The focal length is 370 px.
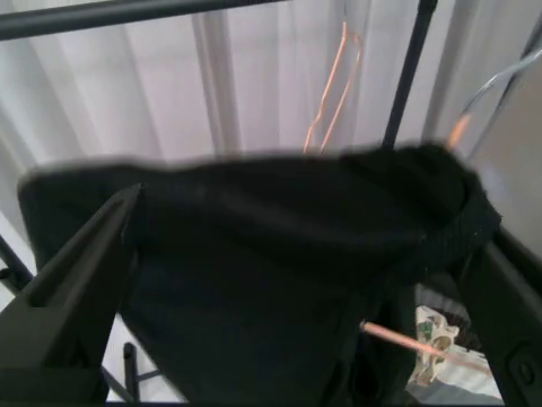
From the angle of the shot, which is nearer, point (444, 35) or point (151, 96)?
point (151, 96)

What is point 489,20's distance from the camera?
47.97 inches

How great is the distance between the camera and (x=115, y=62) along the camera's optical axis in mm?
897

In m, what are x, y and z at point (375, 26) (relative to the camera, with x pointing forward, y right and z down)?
(1.079, 0.304, -0.515)

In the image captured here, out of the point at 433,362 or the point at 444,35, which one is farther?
the point at 444,35

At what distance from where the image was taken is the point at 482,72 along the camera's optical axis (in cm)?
135.5

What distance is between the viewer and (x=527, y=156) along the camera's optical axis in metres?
1.454

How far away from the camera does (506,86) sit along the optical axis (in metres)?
1.443

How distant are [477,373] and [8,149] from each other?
4.142ft

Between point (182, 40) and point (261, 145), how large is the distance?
1.387 feet

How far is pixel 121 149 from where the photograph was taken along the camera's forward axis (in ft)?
3.474

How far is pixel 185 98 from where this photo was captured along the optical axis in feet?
3.358

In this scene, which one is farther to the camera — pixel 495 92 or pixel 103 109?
pixel 495 92

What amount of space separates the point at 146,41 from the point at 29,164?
0.489 m

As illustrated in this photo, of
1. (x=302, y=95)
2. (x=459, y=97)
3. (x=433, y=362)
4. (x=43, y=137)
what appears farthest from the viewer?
(x=459, y=97)

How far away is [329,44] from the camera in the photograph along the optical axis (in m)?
1.061

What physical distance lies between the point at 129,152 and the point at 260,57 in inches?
18.44

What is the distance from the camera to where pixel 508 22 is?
4.084 ft

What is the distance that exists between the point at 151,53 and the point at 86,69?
165mm

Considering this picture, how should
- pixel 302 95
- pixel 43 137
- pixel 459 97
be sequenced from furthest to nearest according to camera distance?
1. pixel 459 97
2. pixel 302 95
3. pixel 43 137

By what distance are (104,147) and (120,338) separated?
2.124ft

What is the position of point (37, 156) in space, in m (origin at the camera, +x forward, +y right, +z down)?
(0.996, -0.654, -0.132)

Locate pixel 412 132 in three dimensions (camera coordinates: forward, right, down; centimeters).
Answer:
(142.5, 54.1, -27.0)
